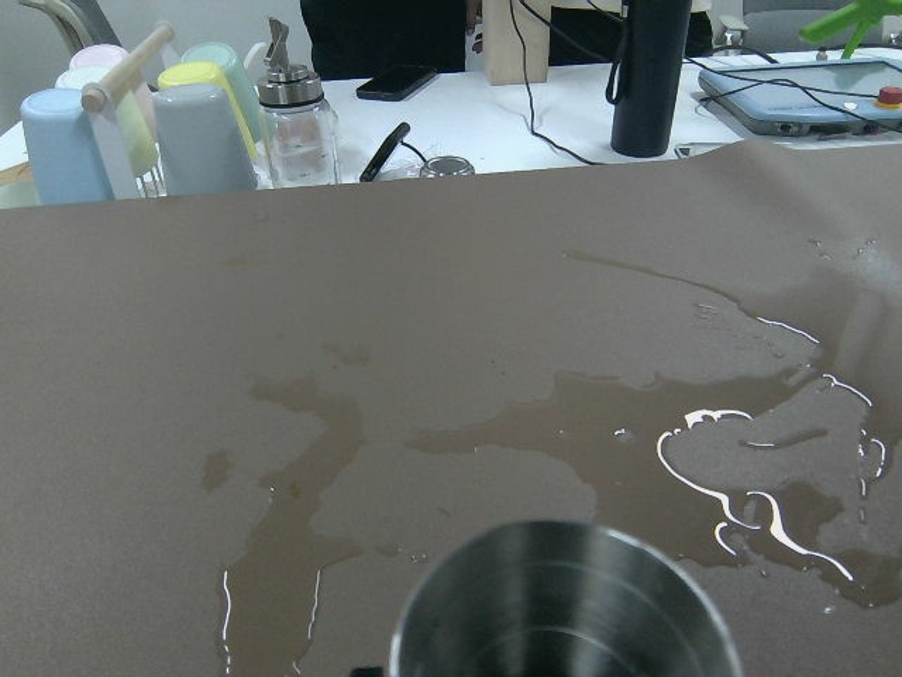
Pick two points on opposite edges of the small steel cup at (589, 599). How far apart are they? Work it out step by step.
True span ≈ 4.4 cm
Edge pixels: (410, 599), (708, 599)
Span in pixels = 708 - 410 = 298 px
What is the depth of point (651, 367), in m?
0.32
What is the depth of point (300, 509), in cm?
25.7
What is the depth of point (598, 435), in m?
0.28
